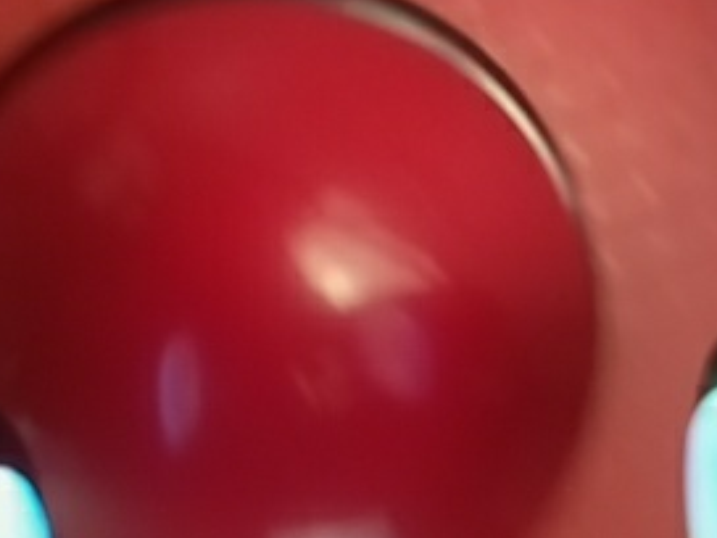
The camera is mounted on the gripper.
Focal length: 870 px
Operator: How far does the red button @ column 270, row 357 lie from the point of view of this shot?
Robot: 8.8 cm
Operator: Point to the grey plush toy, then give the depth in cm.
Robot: Grey plush toy not found
Operator: Which of the surface at column 631, row 246 and the surface at column 193, row 470 is at the greater distance from the camera?
Robot: The surface at column 631, row 246
